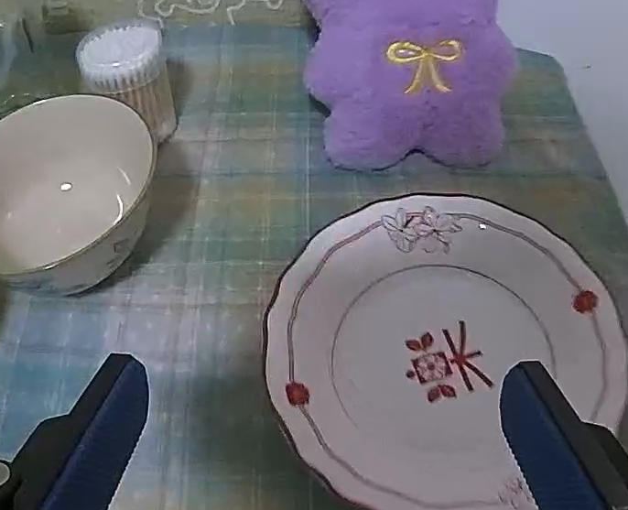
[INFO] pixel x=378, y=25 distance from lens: 303 millimetres
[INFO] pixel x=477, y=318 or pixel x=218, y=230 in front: pixel x=477, y=318
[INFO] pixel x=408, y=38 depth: 302 millimetres
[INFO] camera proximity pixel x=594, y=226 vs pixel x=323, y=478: pixel x=323, y=478
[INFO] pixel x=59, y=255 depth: 289 millimetres
